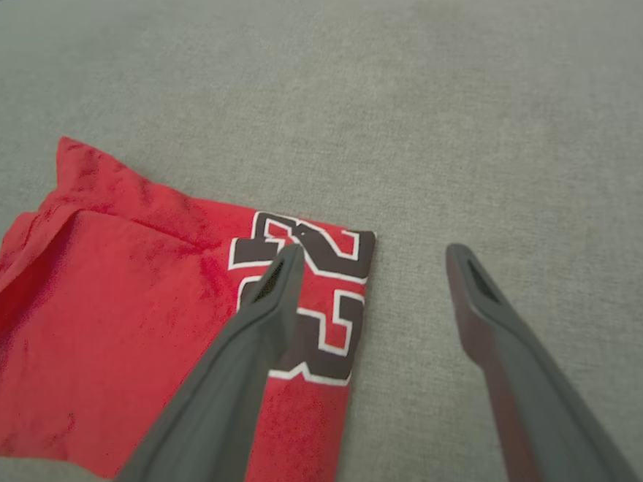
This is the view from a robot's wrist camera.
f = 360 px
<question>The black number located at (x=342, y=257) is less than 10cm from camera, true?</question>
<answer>no</answer>
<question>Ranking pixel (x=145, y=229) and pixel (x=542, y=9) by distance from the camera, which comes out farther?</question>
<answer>pixel (x=542, y=9)</answer>
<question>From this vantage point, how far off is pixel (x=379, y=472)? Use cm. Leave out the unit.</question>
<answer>16.7</answer>
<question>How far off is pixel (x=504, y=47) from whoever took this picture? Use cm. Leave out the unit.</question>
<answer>27.1</answer>
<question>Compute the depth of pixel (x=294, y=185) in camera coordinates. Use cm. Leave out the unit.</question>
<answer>23.6</answer>
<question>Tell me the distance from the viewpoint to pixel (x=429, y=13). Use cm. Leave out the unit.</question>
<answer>31.5</answer>
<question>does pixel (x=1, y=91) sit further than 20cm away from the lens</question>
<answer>yes</answer>
